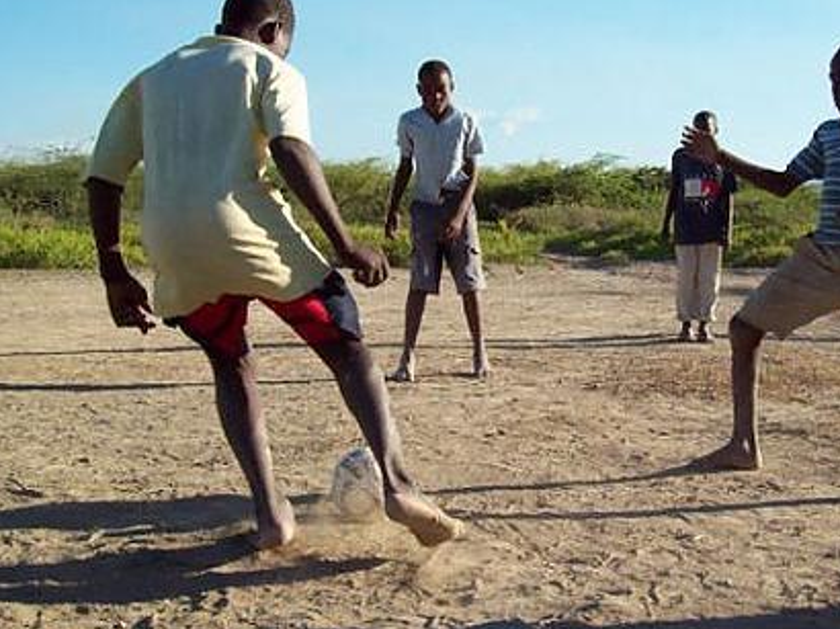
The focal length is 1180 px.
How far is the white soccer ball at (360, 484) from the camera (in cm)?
400.0
